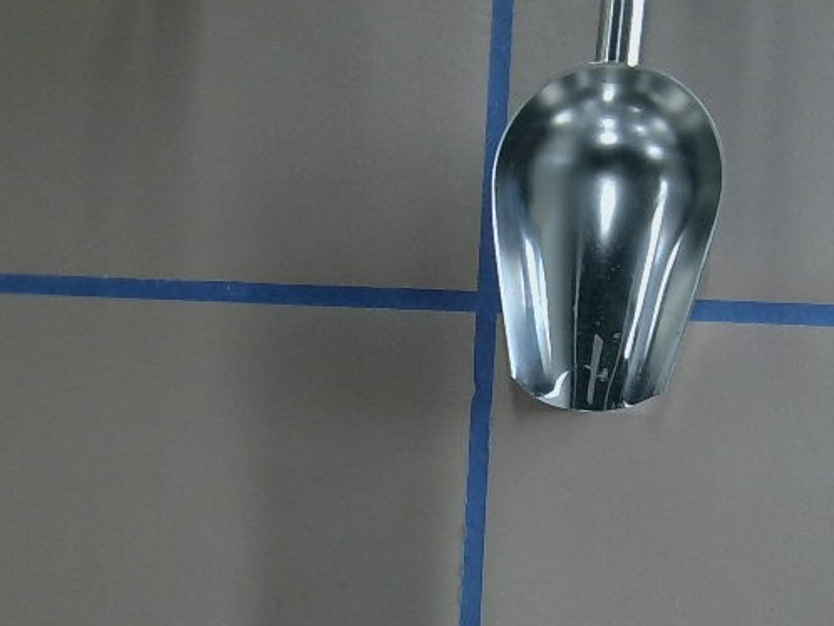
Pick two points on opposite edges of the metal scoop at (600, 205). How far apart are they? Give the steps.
True span ≈ 9.5 cm
Endpoints: (493, 205), (717, 205)
Span in pixels = 717 − 493 = 224 px
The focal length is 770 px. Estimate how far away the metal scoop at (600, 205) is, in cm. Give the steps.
Depth = focal length × true span ÷ span in pixels = 770 × 9.5 ÷ 224 = 32.7 cm
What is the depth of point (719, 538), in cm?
36.1
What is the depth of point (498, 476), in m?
0.368
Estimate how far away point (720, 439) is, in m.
0.362
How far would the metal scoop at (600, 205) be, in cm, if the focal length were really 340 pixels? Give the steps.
Depth = focal length × true span ÷ span in pixels = 340 × 9.5 ÷ 224 = 14.4 cm
